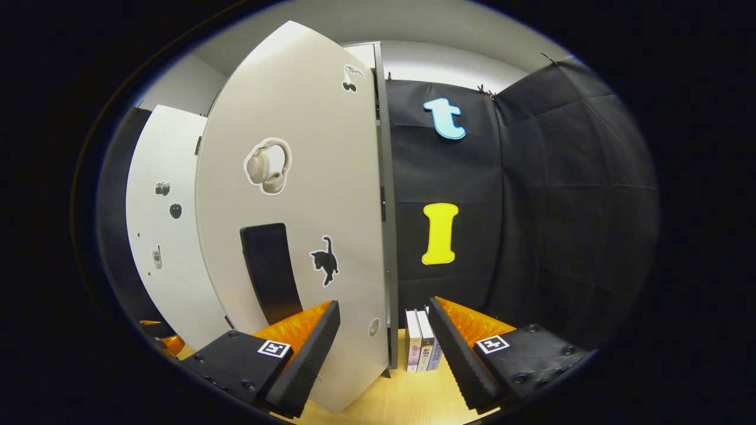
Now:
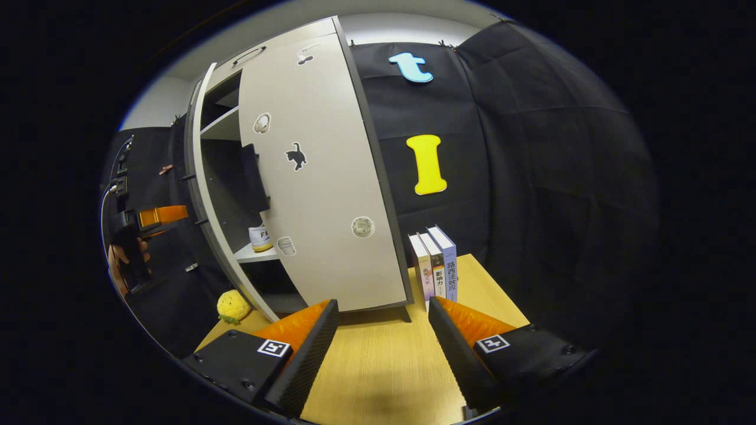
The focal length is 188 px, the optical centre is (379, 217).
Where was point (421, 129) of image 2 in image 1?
[441, 196]
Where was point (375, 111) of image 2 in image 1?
[398, 169]
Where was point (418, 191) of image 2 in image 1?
[425, 261]
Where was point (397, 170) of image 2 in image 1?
[409, 237]
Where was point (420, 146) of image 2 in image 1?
[436, 215]
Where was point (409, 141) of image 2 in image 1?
[426, 209]
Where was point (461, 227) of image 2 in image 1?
[459, 299]
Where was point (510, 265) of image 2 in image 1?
hidden
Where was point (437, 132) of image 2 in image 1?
[457, 201]
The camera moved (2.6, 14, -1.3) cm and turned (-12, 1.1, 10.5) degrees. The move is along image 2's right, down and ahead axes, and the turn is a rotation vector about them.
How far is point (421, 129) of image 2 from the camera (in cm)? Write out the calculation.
Same point in image 1: (441, 196)
Lens distortion: too large to triangulate
Depth by eye ≈ 75.0 cm
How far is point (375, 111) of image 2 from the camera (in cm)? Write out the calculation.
Same point in image 1: (398, 169)
Lens distortion: too large to triangulate
Depth by eye ≈ 71.1 cm
